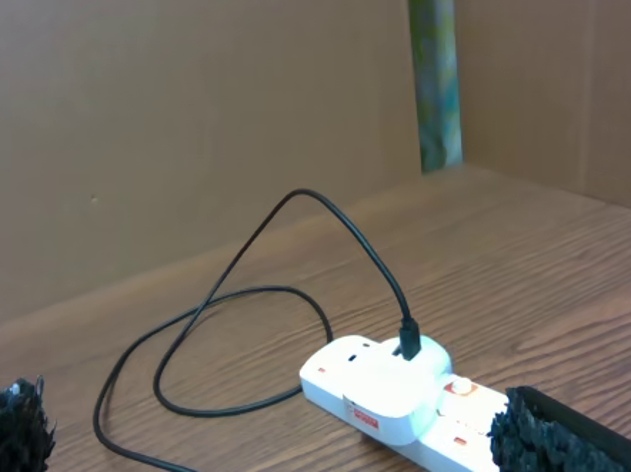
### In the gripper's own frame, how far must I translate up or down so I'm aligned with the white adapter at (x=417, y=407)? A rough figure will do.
Down: 13 cm.

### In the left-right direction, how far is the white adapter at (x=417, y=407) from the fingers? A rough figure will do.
Right: 8 cm.

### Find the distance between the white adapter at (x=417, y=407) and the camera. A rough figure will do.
27 cm.

